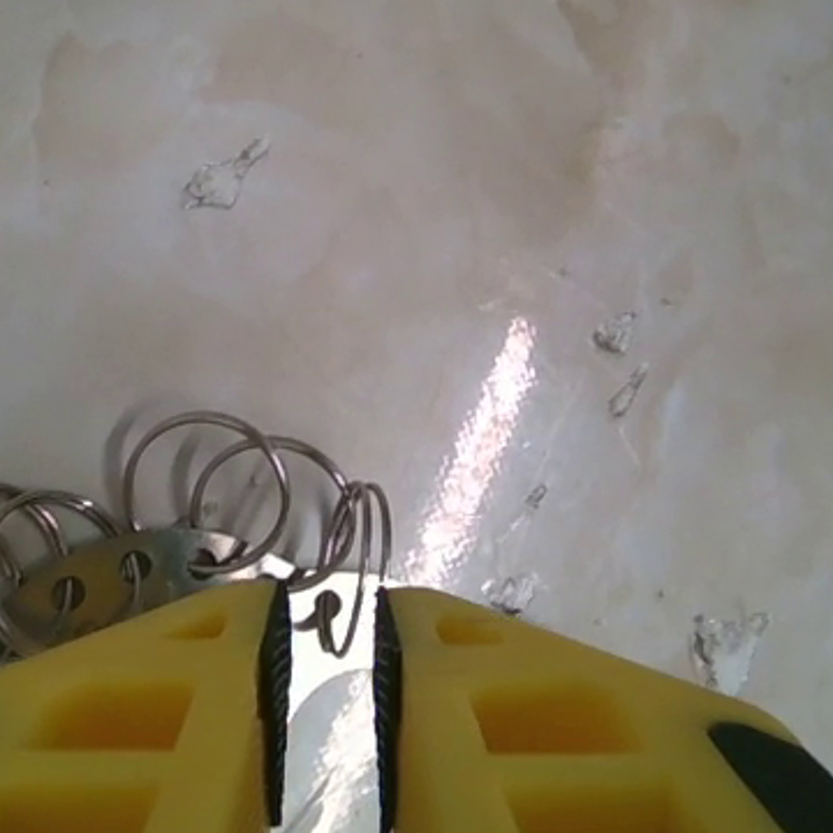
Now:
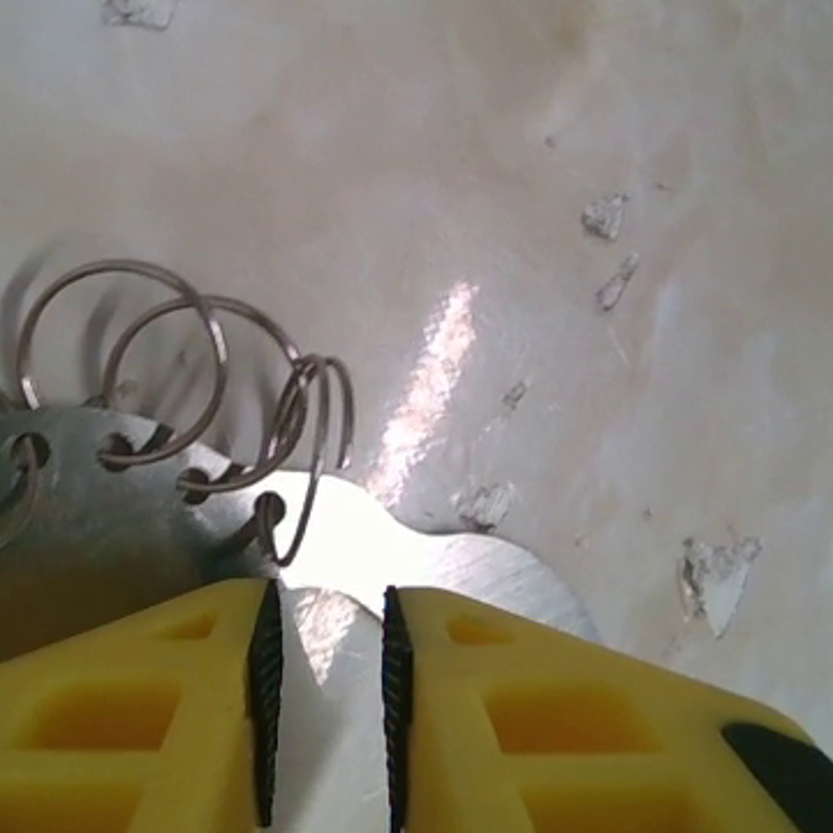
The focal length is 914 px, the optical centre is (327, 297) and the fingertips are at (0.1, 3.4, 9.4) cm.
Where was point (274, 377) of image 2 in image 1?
[329, 495]
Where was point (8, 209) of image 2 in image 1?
[111, 372]
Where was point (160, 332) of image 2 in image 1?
[234, 465]
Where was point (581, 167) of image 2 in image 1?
[593, 291]
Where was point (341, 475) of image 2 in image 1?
[385, 574]
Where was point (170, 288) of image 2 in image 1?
[238, 432]
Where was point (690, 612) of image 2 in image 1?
[702, 681]
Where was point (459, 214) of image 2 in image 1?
[484, 341]
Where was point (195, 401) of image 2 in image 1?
[265, 516]
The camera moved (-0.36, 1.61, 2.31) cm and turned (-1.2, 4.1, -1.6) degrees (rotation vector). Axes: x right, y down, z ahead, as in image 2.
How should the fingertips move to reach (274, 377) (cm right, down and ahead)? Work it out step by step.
Same point in image 1: (329, 495)
Lens distortion: small
Corrected for the turn = (329, 495) rotated by (1.2, -4.1, 1.6) degrees = (258, 475)
Parallax in y = 475 - 377 = 98 px
Pixels from centre = 475 - 297 = 178 px
Depth = (focal length * move down - pixels from centre * move ahead) / parallax = (914 * 1.61 - 178 * 2.31) / 98 = (1471.54 - 411.18) / 98 = 1060.36 / 98 = 10.8 cm
Right of the camera = (x - centre x) * depth / focal length = (274 - 327) * 10.8 / 914 = -0.6 cm
Down from the camera = (y - centre y) * depth / focal length = (377 - 297) * 10.8 / 914 = 0.9 cm
From the fingertips = (right, down, depth) - fingertips = (-0.6, 0.9, 10.8) - (0.1, 3.4, 9.4) = (-0.7, -2.5, 1.4) cm
Between the fingers? no
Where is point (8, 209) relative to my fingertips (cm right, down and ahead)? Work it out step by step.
Same point in image 1: (111, 372)
Lens distortion: small
Corrected for the turn = (111, 372) rotated by (1.2, -4.1, 1.6) degrees = (39, 347)
Parallax in y = 347 - 209 = 138 px
Pixels from centre = 347 - 297 = 50 px
Depth = (focal length * move down - pixels from centre * move ahead) / parallax = (914 * 1.61 - 50 * 2.31) / 138 = (1471.54 - 115.5) / 138 = 1356.04 / 138 = 9.8 cm
Right of the camera = (x - centre x) * depth / focal length = (8 - 327) * 9.8 / 914 = -3.4 cm
Down from the camera = (y - centre y) * depth / focal length = (209 - 297) * 9.8 / 914 = -0.9 cm
From the fingertips = (right, down, depth) - fingertips = (-3.4, -0.9, 9.8) - (0.1, 3.4, 9.4) = (-3.5, -4.3, 0.4) cm
Between the fingers? no
